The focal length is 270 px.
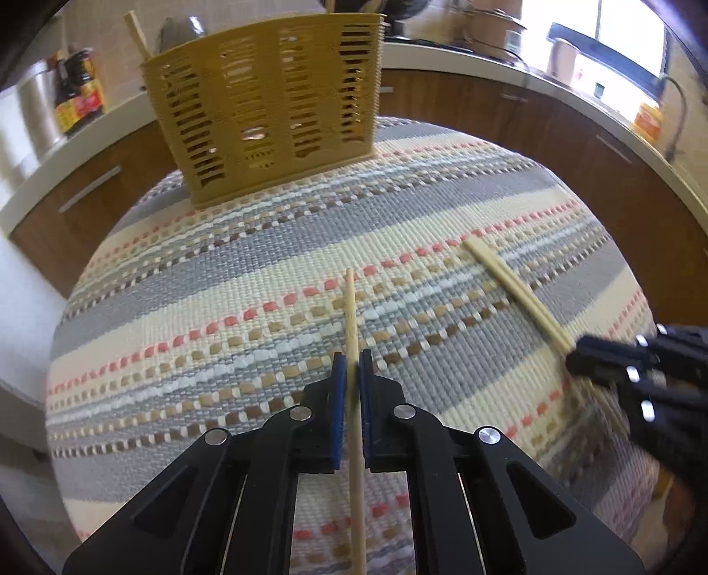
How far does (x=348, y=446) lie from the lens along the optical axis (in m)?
0.112

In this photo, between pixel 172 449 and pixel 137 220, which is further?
pixel 137 220

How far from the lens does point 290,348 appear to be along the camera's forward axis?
14.3 centimetres

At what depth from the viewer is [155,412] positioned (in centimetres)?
11.8

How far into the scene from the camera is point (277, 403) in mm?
127

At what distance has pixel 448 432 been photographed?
0.071m

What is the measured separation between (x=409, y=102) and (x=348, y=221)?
1.364 feet

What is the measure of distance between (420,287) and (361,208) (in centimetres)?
8.0

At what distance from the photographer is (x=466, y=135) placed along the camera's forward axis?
283 millimetres

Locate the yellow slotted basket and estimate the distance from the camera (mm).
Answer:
[275,102], 156 mm

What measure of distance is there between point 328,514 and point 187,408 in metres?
0.093

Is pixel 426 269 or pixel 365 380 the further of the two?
pixel 426 269

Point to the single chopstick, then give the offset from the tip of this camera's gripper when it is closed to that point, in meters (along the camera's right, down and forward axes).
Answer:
(351,309), offset (-0.001, -0.026, 0.016)

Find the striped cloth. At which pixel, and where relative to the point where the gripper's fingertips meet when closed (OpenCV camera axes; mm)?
(221, 319), offset (-81, -19, 21)

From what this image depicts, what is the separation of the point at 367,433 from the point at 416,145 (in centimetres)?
28.3

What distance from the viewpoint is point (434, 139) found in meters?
0.271

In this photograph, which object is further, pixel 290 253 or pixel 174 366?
pixel 290 253

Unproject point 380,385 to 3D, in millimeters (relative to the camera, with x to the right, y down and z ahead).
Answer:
(9, 33, 94)

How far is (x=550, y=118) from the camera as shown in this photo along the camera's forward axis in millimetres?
594

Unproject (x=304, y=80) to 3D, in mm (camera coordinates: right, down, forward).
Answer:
(-36, -154, 150)
